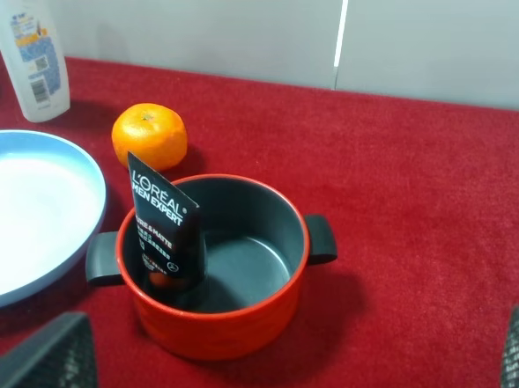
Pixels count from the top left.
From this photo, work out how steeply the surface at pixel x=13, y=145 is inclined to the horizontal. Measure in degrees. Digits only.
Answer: 62
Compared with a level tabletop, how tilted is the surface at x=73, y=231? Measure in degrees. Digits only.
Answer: 11
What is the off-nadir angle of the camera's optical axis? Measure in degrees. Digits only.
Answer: 46
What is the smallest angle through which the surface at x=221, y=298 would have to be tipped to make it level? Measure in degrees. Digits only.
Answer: 2
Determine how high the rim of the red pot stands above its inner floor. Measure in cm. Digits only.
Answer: 7
